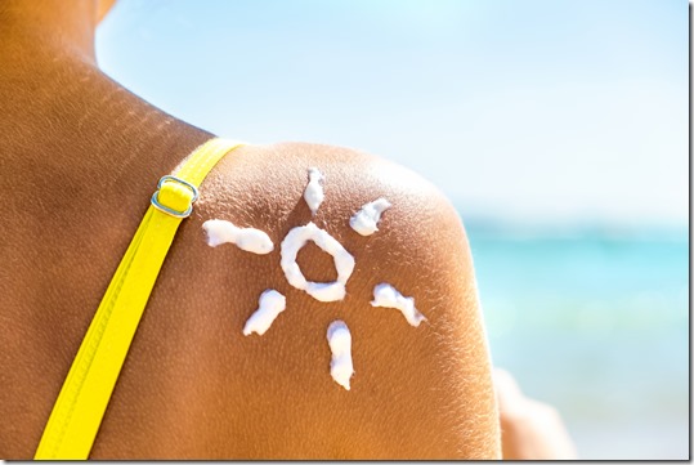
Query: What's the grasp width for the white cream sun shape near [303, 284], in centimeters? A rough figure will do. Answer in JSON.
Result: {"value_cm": 9}
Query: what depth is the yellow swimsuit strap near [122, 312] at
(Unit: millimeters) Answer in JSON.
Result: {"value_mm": 467}
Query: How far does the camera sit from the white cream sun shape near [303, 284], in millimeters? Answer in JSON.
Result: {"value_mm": 482}
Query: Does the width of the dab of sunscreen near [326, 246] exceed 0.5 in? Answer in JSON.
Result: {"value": true}
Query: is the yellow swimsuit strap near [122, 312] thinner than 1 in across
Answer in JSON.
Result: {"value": true}
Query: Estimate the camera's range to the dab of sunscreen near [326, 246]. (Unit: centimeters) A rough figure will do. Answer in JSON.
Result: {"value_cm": 48}
